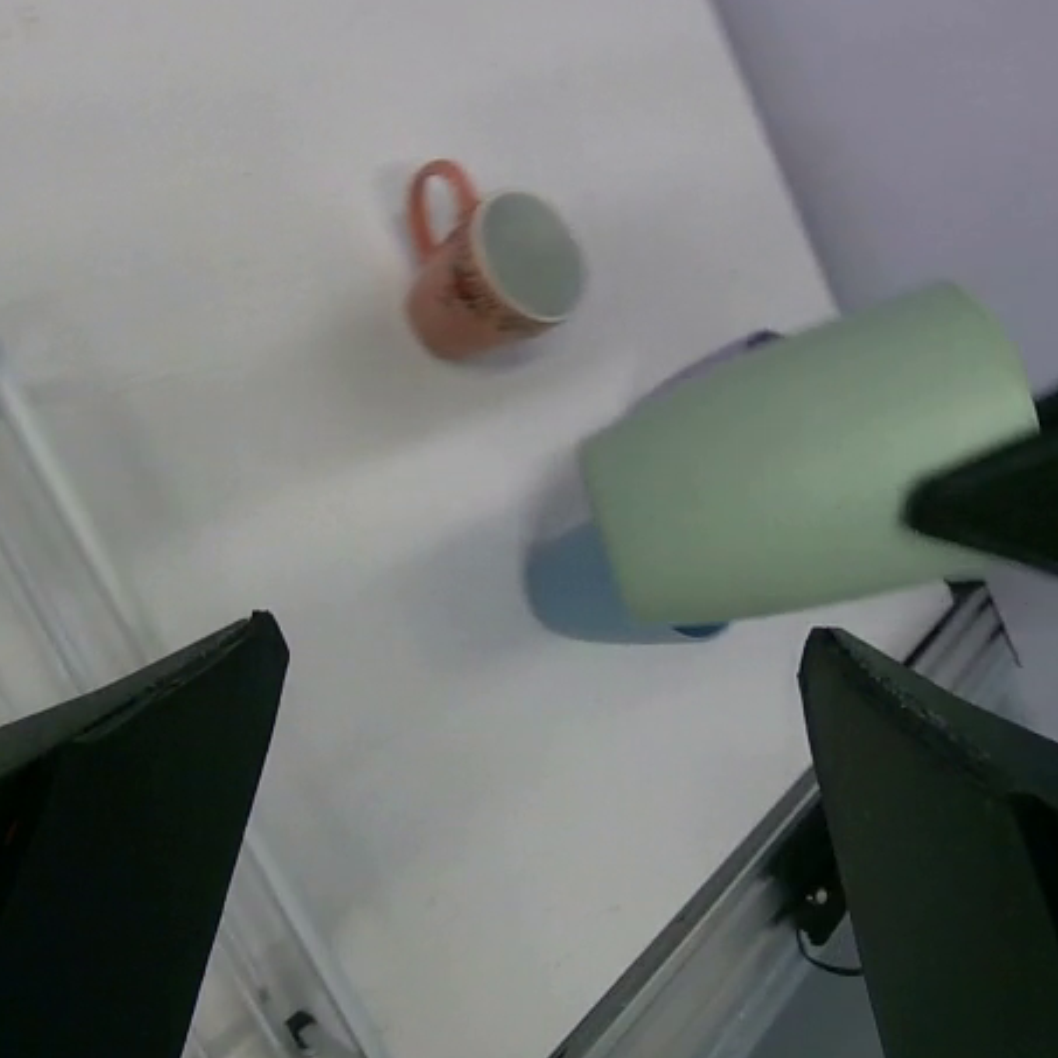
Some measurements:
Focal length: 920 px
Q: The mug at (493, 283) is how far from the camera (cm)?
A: The depth is 42.3 centimeters.
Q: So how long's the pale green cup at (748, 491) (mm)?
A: Around 105 millimeters long.
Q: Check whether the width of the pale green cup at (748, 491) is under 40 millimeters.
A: no
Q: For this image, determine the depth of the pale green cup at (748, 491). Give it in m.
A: Depth: 0.218 meters.
